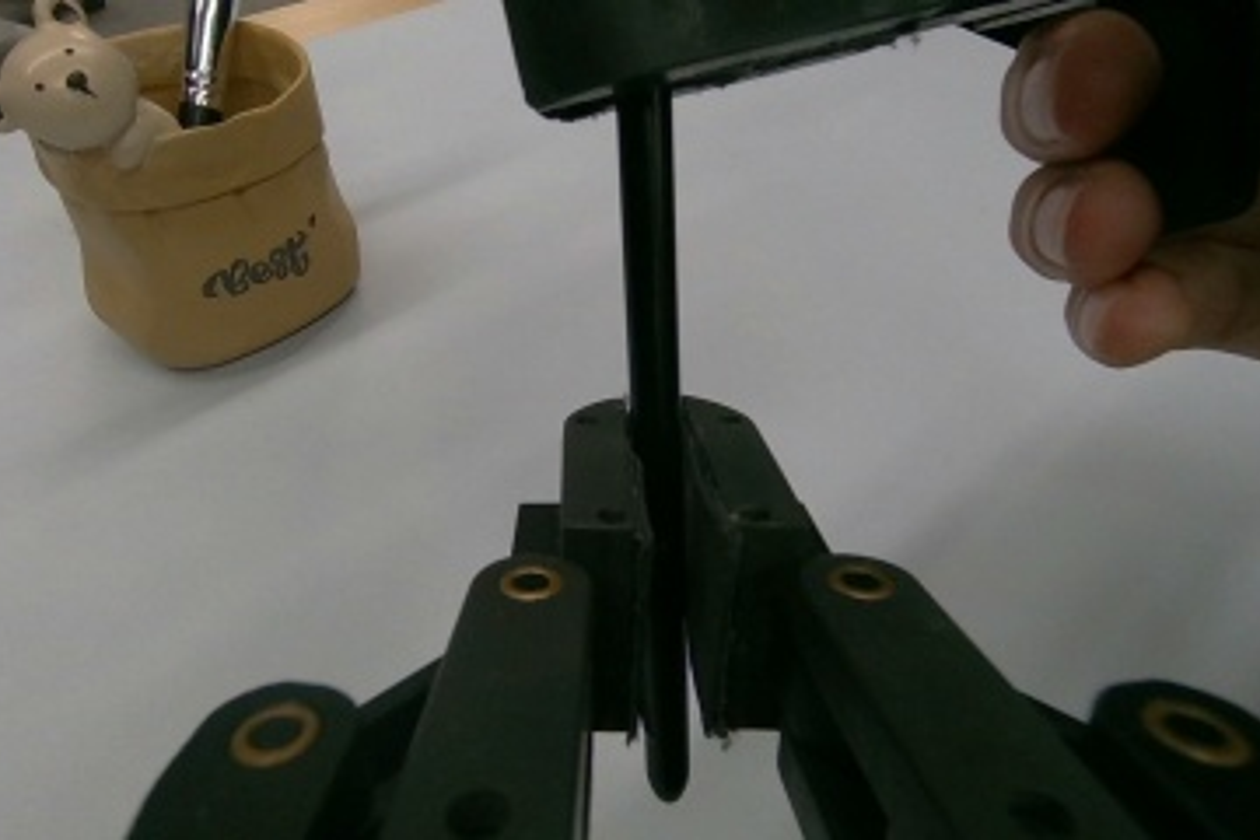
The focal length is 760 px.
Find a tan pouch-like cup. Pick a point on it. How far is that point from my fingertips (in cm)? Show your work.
Where the fingertips would meet: pixel (640, 470), depth ≈ 11.4 cm
Tan pouch-like cup: pixel (208, 211), depth ≈ 20.7 cm
Forward = object depth − fingertip depth = 20.7 − 11.4 = 9.3 cm
Right of the fingertips ≈ -11.0 cm
Down from the fingertips ≈ -6.4 cm
Straight-line distance = √(forward² + right² + down²) = √(9.3² + (-11.0)² + (-6.4)²) = 15.8 cm
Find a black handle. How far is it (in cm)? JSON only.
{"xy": [645, 264], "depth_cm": 8.3}
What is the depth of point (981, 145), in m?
0.339
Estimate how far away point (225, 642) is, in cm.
18.7
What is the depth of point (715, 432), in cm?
9.5
